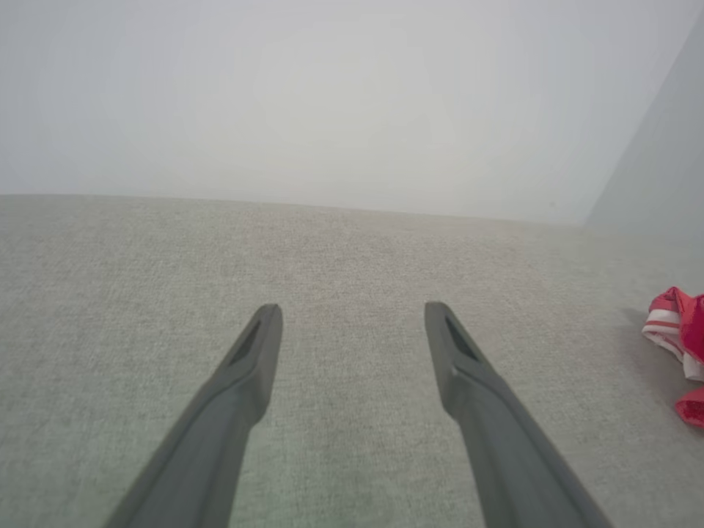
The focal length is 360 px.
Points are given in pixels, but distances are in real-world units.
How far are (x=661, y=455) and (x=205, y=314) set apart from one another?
0.859 feet

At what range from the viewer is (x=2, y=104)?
1.405ft

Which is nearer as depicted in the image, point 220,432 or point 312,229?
point 220,432

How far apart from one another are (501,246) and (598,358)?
0.138 m

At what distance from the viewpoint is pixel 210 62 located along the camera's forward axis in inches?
17.47

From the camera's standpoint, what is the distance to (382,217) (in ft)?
1.200

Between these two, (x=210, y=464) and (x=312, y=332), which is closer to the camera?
(x=210, y=464)

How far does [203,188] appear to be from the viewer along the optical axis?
0.534 meters

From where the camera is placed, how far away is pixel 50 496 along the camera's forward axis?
0.136 meters

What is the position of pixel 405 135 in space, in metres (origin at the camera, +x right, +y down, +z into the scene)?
(0.083, -0.199, 0.546)

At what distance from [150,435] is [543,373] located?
8.24 inches

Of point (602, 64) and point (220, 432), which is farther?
point (602, 64)

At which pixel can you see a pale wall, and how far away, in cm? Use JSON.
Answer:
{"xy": [301, 94], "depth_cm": 48.6}

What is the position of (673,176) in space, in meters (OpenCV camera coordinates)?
(0.624, -0.170, 0.665)

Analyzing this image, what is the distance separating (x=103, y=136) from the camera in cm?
47.1

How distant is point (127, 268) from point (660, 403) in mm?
349

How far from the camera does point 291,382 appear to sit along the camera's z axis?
0.613 feet

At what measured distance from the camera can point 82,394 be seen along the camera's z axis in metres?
0.169
